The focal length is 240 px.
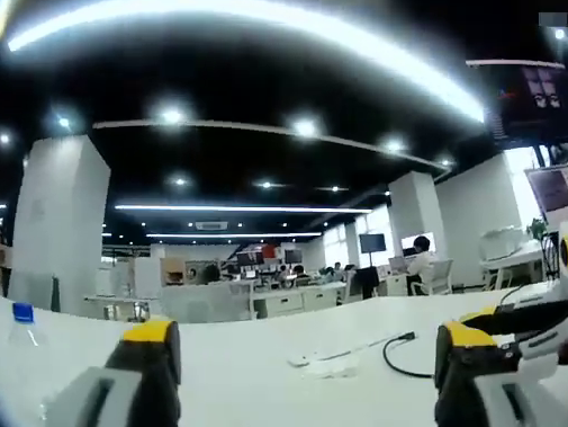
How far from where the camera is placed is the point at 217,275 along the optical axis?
9.626 feet

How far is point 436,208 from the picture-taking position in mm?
3965

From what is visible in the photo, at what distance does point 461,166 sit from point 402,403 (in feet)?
18.03

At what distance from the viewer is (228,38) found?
1.74 metres

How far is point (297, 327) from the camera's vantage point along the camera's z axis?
730 mm

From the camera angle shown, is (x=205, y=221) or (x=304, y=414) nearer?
(x=304, y=414)

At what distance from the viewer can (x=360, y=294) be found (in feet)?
7.84

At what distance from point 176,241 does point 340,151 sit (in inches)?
169.45

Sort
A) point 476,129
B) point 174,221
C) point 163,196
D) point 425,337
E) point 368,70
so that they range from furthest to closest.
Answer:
1. point 174,221
2. point 163,196
3. point 476,129
4. point 368,70
5. point 425,337

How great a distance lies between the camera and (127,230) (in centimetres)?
515.0

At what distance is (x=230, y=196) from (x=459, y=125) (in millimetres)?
4652

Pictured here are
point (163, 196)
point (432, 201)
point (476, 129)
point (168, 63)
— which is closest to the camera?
point (168, 63)

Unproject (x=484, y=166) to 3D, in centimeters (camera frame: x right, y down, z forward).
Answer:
(414.7, -99.5, 358.0)

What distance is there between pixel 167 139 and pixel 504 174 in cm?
602.1

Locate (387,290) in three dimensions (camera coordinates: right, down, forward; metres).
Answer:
(1.293, 0.976, 2.693)

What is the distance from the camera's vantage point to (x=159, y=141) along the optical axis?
307.1cm

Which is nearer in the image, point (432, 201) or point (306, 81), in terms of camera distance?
point (306, 81)

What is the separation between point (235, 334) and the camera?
2.208ft

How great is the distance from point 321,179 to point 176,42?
12.074 ft

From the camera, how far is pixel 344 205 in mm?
5817

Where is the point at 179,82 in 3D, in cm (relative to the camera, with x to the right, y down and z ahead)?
(-118.0, -141.6, 214.6)

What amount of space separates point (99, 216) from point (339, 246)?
5397mm

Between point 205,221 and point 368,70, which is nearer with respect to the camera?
point 368,70
